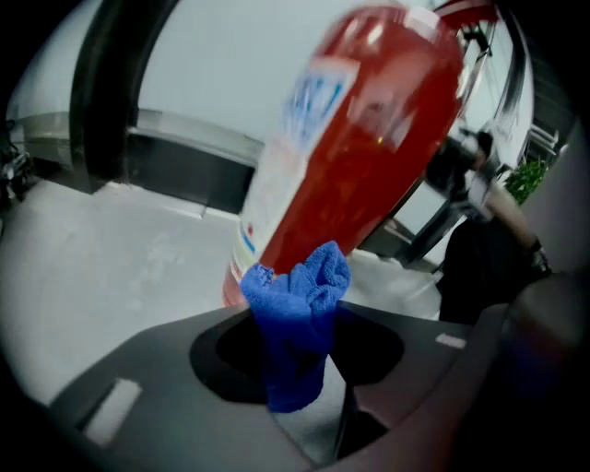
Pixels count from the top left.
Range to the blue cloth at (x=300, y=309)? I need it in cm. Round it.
7cm
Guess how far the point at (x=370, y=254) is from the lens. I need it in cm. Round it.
77cm
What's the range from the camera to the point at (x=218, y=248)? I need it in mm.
317mm
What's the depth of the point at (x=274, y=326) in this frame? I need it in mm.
75mm
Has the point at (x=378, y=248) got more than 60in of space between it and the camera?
no
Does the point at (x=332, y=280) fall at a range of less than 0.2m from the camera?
yes
